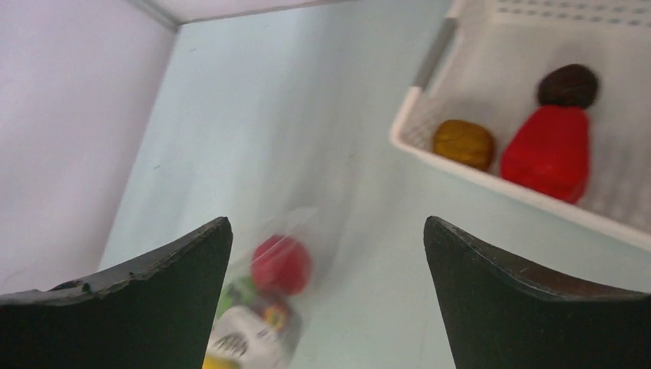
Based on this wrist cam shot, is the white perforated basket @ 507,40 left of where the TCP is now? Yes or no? no
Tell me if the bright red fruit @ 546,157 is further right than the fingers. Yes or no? yes
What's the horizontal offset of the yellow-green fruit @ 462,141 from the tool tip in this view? right by 13.8 cm
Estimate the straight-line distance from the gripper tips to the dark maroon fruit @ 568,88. 28.9 cm
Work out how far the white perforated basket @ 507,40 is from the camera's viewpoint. 38.2 cm
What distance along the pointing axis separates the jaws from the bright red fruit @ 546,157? 11.5 cm
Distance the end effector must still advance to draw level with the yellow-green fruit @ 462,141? 16.7 cm
